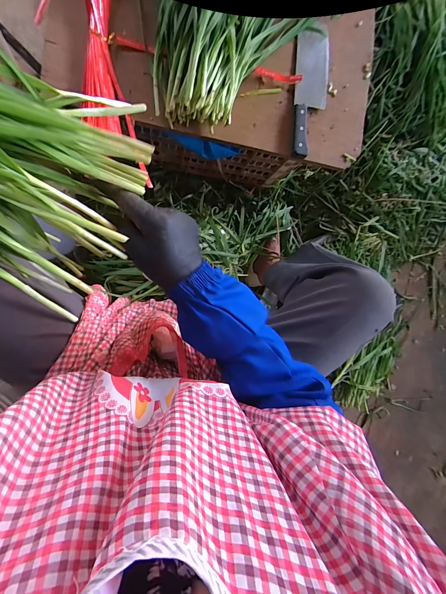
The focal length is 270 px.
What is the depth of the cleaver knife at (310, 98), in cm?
51.8
